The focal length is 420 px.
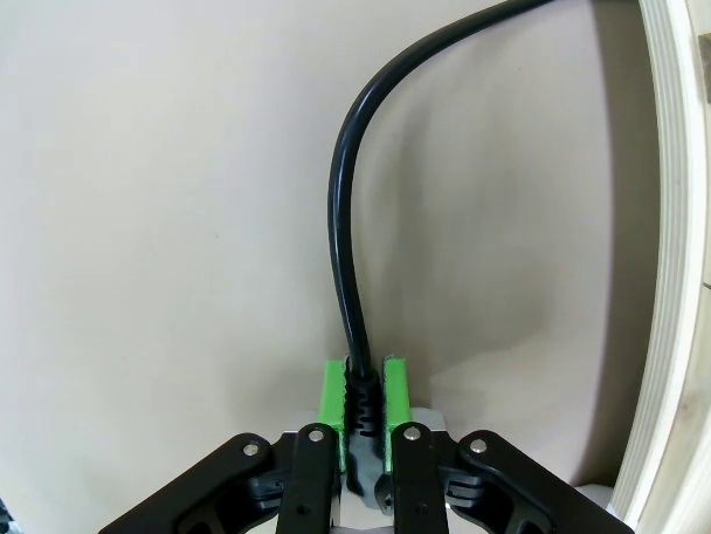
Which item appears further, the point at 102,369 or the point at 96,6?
the point at 102,369

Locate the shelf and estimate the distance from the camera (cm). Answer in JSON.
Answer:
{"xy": [670, 239], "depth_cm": 10.6}

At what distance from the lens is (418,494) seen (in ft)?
0.275

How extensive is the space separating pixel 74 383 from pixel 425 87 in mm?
209

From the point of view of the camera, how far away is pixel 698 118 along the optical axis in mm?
85

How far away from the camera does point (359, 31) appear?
13.4 centimetres

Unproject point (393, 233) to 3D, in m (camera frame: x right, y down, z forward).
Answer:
(0.014, -0.012, 0.151)

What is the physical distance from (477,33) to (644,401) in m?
0.145

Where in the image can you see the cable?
(344, 216)

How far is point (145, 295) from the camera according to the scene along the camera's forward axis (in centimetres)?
16.1

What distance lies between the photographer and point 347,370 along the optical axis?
0.148 meters

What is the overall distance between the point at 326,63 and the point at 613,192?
118 millimetres

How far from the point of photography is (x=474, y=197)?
146 mm

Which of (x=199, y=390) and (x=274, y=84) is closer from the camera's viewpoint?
(x=274, y=84)

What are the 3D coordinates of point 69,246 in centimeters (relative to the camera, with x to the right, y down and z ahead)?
(-12.7, -0.9, 15.8)

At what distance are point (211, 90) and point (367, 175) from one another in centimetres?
6.7

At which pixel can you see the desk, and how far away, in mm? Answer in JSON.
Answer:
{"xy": [156, 216], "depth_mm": 153}

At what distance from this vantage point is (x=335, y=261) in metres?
0.133

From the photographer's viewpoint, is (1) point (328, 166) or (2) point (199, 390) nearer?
(1) point (328, 166)

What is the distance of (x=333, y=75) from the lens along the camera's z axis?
0.138 metres
